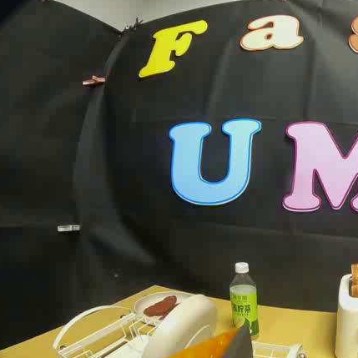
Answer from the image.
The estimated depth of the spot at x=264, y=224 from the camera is 30.9 in.
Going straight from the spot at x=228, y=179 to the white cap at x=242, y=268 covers 14.9 in.
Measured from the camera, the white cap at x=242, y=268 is 21.6 in away.
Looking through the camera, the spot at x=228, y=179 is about 33.8 in away.
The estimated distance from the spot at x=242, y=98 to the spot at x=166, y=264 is 28.1 in.
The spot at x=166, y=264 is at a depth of 38.8 in.
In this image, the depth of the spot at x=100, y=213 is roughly 44.7 in.
